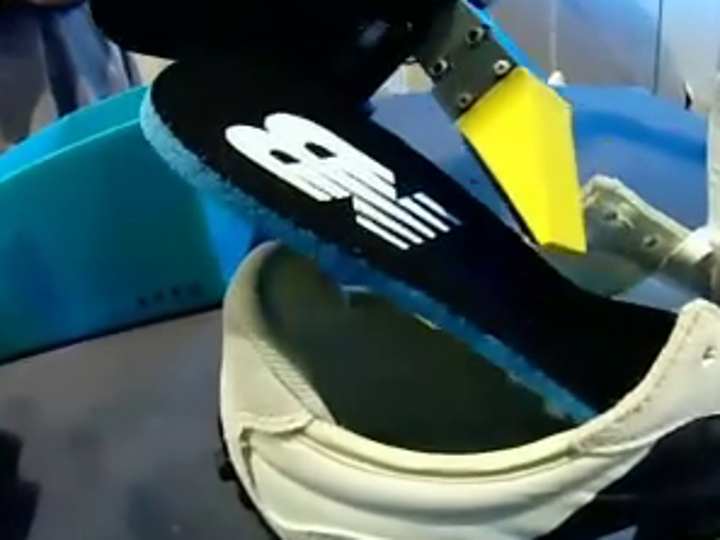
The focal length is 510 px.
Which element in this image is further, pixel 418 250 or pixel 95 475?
pixel 95 475

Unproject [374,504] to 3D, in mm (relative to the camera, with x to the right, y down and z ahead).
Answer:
(2, 54, 111)

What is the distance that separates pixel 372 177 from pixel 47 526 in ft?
0.806

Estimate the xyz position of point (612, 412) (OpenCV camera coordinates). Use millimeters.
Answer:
(52, 28, 94)

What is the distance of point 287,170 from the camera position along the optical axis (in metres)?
0.087

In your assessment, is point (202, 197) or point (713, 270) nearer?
point (713, 270)

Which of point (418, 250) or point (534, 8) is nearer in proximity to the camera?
point (418, 250)

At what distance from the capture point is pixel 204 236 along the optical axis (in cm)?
32.3

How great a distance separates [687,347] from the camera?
0.089m

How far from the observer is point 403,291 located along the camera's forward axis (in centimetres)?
8.4

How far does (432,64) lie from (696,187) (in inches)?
17.34

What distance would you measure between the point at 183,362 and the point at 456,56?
24.9 cm

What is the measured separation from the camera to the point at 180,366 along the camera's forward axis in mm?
300

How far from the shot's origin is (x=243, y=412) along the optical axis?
0.389 ft

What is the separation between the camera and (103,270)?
12.89 inches

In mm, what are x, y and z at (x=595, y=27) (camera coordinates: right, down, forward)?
(894, -1075, 1828)

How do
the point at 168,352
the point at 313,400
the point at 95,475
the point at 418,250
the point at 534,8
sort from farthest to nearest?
the point at 534,8 → the point at 168,352 → the point at 95,475 → the point at 313,400 → the point at 418,250

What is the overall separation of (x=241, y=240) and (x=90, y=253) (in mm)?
118

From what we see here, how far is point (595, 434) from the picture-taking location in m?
0.094

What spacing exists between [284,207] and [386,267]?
0.019 m

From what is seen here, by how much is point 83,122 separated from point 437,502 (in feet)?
2.311

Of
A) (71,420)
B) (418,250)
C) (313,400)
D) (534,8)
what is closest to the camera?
(418,250)

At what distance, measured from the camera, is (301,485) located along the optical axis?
117mm
